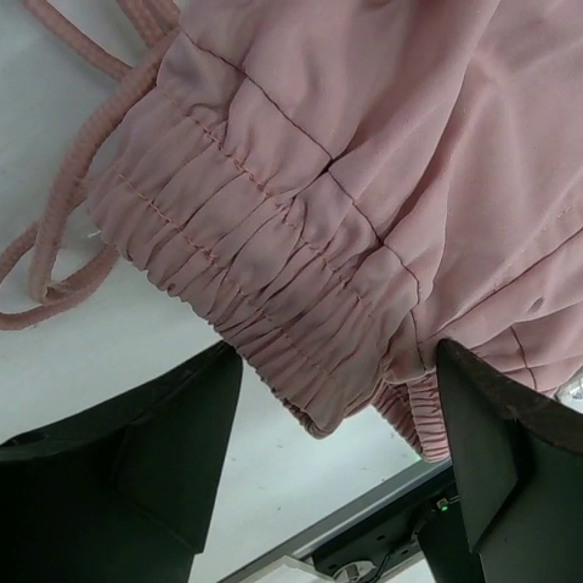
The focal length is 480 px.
<question>how far is the drawstring at (152, 17) off the gripper centerline, left or right?</question>
<answer>Left by 4.3 centimetres</answer>
<question>2 centimetres forward along the gripper axis — would that still leave it short of the drawstring at (152, 17)? Yes or no?</question>
<answer>Yes</answer>
<question>Am I, at my fingertips, closer than 10 centimetres to the pink cloth at (363, 181)? Yes or no?</question>
<answer>Yes</answer>
